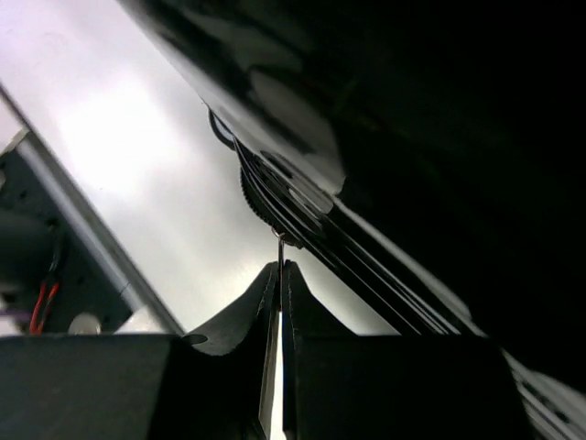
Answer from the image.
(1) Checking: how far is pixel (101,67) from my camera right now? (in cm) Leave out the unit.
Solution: 32.7
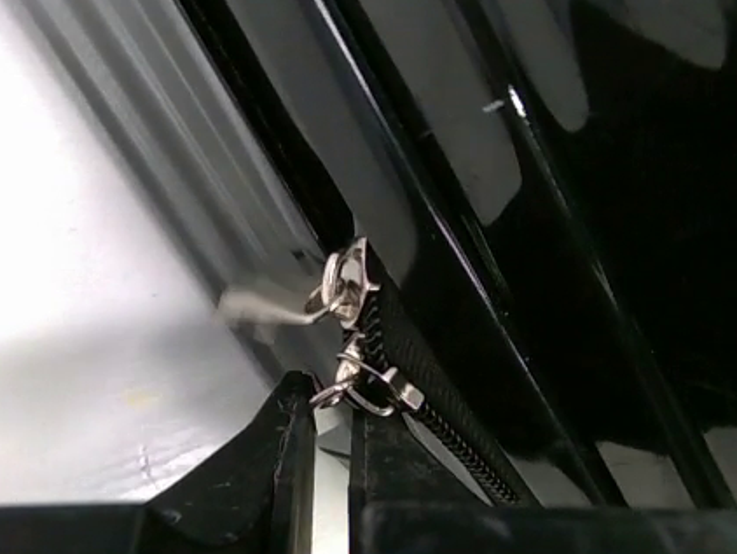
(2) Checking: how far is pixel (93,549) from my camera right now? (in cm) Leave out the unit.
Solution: 3.5
